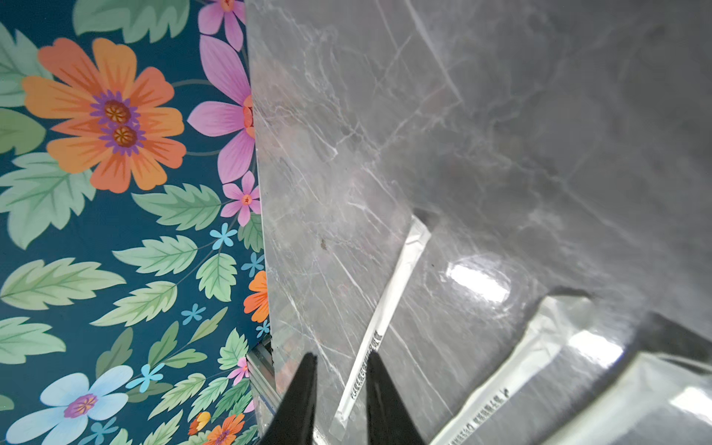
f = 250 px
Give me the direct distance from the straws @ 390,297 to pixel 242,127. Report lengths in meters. That's roughly 0.224 meters.
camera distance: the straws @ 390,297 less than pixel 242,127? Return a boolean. True
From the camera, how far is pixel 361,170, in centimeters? That's 13.5 centimeters.
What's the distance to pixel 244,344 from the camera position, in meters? Roughly 0.407 meters from the viewpoint.
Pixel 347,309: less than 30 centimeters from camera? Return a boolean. True
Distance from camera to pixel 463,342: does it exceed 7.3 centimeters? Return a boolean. True
